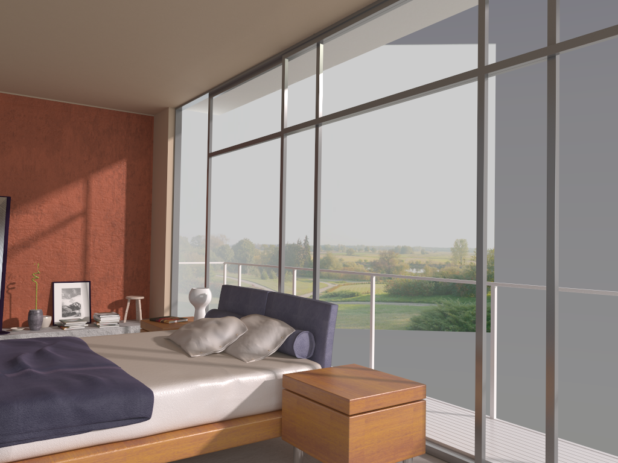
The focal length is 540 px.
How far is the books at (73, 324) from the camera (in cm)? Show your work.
Edges: (63, 324), (86, 323)
Actual size ≈ 29.5 cm
Apparent size = sqrt((86 - 63)^2 + (324 - 323)^2) = 23 px
Depth = focal length * actual size / apparent size = 540 * 29.5 / 23 = 692.6 cm
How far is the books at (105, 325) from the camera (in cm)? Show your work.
Edges: (94, 324), (119, 324)
Actual size ≈ 31.9 cm
Apparent size = 119 - 94 = 25 px
Depth = focal length * actual size / apparent size = 540 * 31.9 / 25 = 689.0 cm
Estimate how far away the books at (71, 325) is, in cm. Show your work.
Edges: (59, 327), (88, 324)
Actual size ≈ 36.4 cm
Apparent size = sqrt((88 - 59)^2 + (327 - 324)^2) = 29 px
Depth = focal length * actual size / apparent size = 540 * 36.4 / 29 = 677.8 cm
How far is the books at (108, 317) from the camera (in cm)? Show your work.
Edges: (93, 317), (120, 317)
Actual size ≈ 34.6 cm
Apparent size = 120 - 93 = 27 px
Depth = focal length * actual size / apparent size = 540 * 34.6 / 27 = 692.0 cm
